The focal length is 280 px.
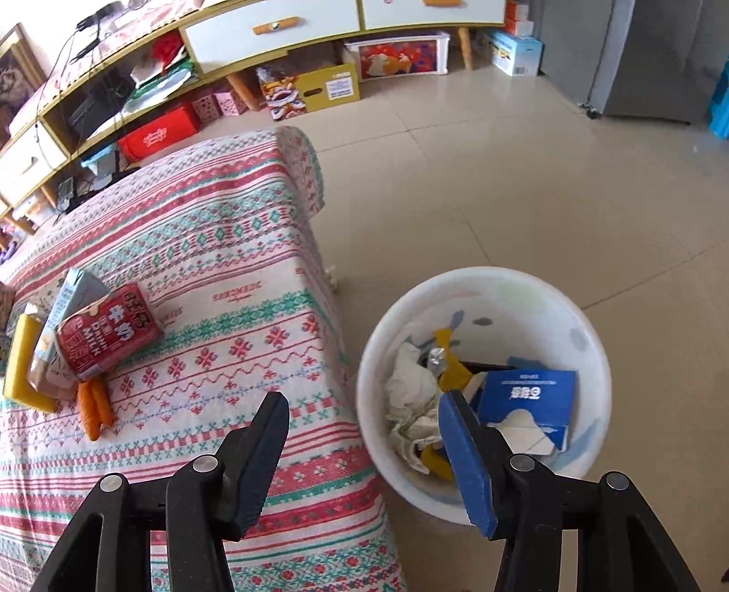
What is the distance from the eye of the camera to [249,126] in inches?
36.73

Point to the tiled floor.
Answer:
(500, 173)

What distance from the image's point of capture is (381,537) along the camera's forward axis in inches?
6.45

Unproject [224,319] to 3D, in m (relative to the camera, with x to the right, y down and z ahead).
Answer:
(-0.114, 0.018, 0.238)

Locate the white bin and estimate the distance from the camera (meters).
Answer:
(592, 364), 0.193 meters

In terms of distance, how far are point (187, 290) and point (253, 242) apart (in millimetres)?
79

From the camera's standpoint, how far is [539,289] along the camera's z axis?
0.730ft

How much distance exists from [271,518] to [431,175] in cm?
80.4

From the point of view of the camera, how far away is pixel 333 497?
0.564ft

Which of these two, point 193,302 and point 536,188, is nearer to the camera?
point 193,302

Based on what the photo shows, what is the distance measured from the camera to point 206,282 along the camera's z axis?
25.6 centimetres

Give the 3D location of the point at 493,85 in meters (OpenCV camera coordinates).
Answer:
(0.575, -0.910, 0.956)

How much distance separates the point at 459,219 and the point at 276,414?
2.228ft

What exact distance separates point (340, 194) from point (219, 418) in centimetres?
65.2

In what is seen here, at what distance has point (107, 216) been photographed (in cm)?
33.3

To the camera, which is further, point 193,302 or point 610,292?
point 610,292

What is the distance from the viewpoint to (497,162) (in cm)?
75.7

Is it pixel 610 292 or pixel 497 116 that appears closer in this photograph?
pixel 610 292

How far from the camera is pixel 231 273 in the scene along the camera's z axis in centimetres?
25.9
